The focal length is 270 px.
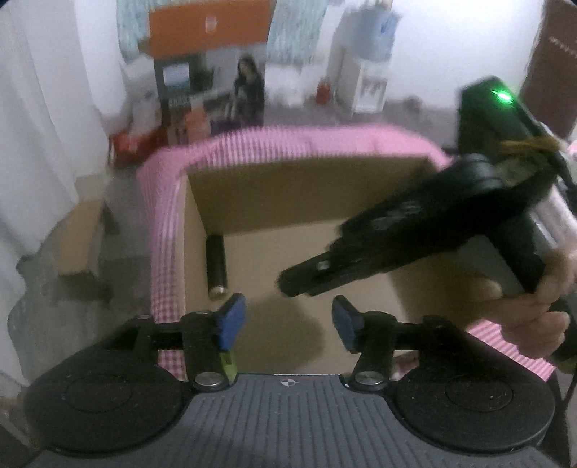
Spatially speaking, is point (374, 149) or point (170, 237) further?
point (374, 149)

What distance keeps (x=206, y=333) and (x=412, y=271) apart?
28.2cm

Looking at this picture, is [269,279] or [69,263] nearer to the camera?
[269,279]

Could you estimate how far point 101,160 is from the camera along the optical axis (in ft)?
3.376

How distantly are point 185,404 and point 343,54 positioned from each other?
1.843 meters

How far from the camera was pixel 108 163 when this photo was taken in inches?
41.08

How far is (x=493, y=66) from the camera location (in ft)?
5.052

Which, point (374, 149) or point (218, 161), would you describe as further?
point (374, 149)

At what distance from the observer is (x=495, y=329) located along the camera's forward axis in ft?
0.925

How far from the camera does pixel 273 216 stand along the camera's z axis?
1.125 ft

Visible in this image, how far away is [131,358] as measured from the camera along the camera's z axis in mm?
63

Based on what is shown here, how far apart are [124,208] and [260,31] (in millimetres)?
839

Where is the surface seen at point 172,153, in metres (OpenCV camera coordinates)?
(-0.204, -0.146, 0.420)

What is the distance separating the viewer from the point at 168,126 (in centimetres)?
93.3

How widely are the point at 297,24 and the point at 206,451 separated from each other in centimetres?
173.8

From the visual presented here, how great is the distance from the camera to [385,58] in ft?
4.290

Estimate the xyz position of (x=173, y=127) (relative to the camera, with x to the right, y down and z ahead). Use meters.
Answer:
(-0.467, -0.442, 0.944)
